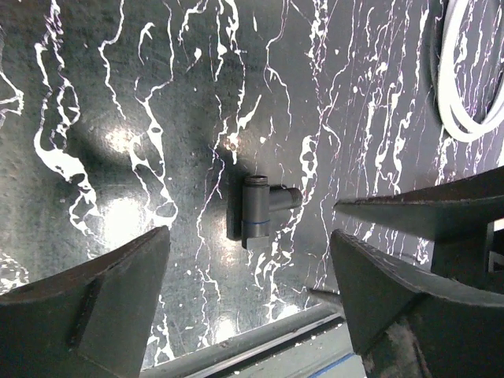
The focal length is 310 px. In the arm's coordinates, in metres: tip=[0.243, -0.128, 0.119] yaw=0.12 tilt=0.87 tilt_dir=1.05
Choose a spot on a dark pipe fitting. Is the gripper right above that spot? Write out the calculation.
Dark pipe fitting: pixel (261, 201)
Spot straight below the gripper: (167, 191)
Gap right in the image ≈ 0.077 m
Gap up in the image ≈ -0.014 m
Image right, in the arm's axes = (cos(yaw), sin(yaw)) = (cos(0.12), sin(0.12)) = (0.993, 0.120)
Image up, in the arm's axes = (-sin(yaw), cos(yaw)) = (-0.120, 0.993)
Move = gap right × image right + gap up × image up = 0.077 × (0.993, 0.120) + (-0.014) × (-0.120, 0.993) = (0.078, -0.005) m
Goal = tip + move = (0.243, -0.128) + (0.078, -0.005) = (0.321, -0.133) m
Distance to move = √(0.078² + (-0.005)²) = 0.078 m
Lined up (within 0.02 m)? 0.078 ≥ 0.02, so no
